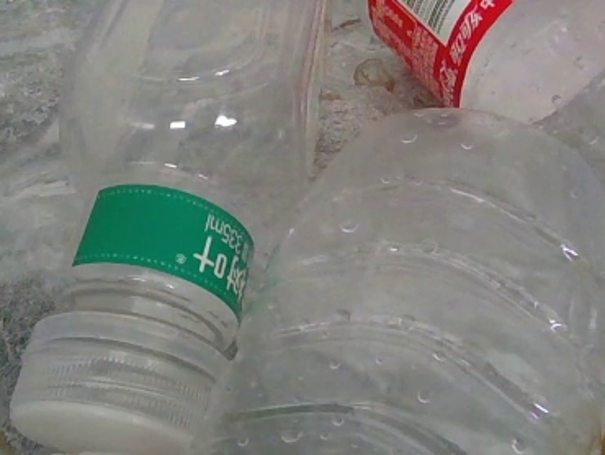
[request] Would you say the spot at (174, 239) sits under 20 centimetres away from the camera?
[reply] yes
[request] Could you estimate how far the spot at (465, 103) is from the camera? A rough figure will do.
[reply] Estimated at 17 centimetres.
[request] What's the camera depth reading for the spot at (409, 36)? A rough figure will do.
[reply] It's roughly 18 centimetres from the lens.
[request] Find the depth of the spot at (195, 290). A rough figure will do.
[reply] It's about 13 centimetres away.
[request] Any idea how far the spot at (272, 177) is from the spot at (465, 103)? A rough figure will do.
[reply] Straight line: 6 centimetres.
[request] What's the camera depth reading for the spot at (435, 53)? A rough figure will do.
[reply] Looks like 17 centimetres.
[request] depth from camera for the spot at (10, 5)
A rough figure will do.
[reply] Around 25 centimetres.
